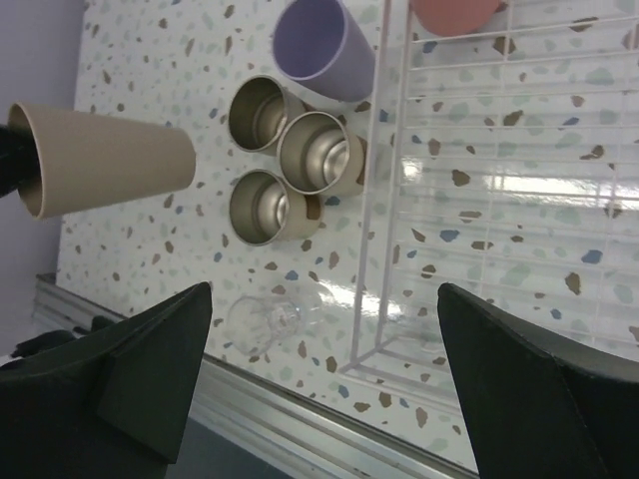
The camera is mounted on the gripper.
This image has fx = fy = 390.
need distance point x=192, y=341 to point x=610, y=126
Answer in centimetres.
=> 36.7 centimeters.
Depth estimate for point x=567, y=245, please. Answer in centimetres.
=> 34.0 centimeters.
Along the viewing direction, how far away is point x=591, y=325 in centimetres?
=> 33.2 centimeters.
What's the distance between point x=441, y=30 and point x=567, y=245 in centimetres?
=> 21.6 centimeters.
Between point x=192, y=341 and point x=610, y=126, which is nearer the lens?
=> Point x=192, y=341.
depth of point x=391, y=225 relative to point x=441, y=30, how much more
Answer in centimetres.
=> 7.6 centimeters.
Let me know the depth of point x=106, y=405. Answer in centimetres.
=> 7.8 centimeters.
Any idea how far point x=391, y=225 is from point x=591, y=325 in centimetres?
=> 19.9 centimeters.
